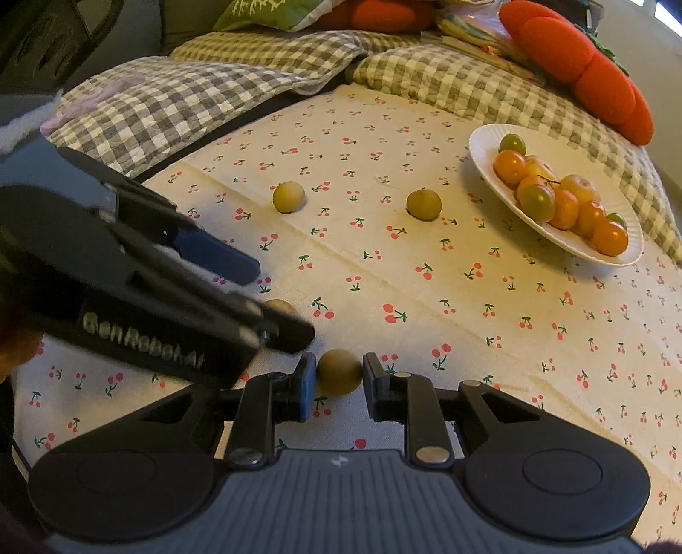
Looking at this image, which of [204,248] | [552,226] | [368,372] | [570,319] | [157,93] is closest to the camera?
[368,372]

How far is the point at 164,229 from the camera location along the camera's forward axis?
145mm

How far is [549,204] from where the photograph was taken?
20.2 centimetres

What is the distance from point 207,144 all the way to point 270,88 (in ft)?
0.361

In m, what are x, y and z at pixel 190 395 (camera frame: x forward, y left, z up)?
(0.081, 0.043, -0.030)

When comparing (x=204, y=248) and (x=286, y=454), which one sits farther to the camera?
(x=204, y=248)

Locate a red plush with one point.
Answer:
(580, 63)

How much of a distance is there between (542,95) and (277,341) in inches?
19.93

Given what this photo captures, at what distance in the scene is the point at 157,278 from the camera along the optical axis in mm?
72

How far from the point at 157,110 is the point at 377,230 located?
0.299 metres

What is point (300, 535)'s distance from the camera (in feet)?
0.122

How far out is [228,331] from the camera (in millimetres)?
82

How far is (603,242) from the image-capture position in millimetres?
198

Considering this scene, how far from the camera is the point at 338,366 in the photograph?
0.142m

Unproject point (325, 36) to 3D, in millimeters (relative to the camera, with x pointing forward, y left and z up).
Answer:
(401, 22, 423)

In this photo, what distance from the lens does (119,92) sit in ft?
1.031

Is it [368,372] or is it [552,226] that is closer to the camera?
[368,372]

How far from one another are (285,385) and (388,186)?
23.2 cm
